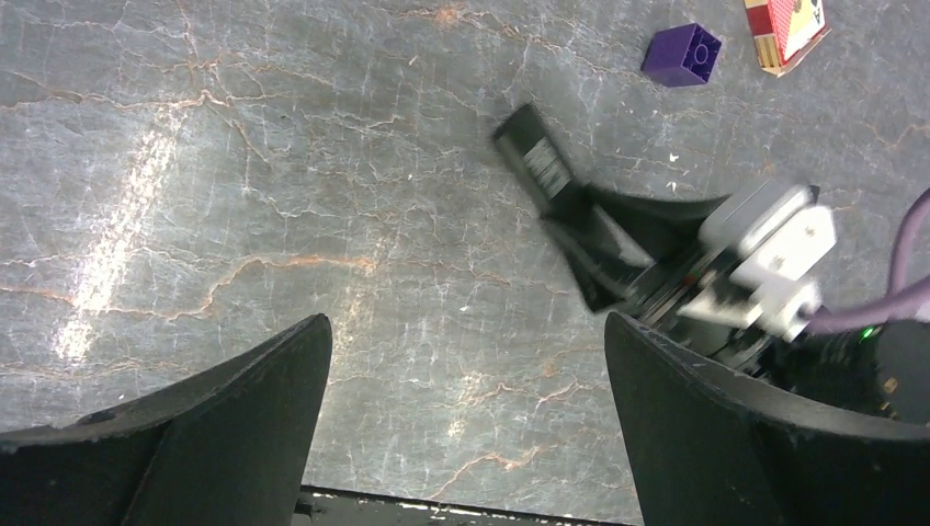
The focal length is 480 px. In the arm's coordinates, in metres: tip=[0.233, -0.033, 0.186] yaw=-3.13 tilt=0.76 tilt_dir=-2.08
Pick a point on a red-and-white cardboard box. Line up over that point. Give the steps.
Red-and-white cardboard box: pixel (781, 30)
Going straight down, the gripper lands at: (349, 234)
Error right in the picture ≈ 0.370 m
Error up in the picture ≈ 0.152 m
Picture right, in the arm's axes = (cos(yaw), sin(yaw)) = (cos(-3.13), sin(-3.13)) = (-1.000, -0.012)
Picture up, in the arm's axes = (-sin(yaw), cos(yaw)) = (0.012, -1.000)
Move = error right * picture right + error up * picture up = 0.370 * (-1.000, -0.012) + 0.152 * (0.012, -1.000) = (-0.368, -0.156) m
Target = tip + move = (0.233, -0.033) + (-0.368, -0.156) = (-0.135, -0.189) m
Length of the move = sqrt((-0.368)^2 + (-0.156)^2) = 0.400 m
Lined up already (within 0.02 m)? 0.400 >= 0.02, so no
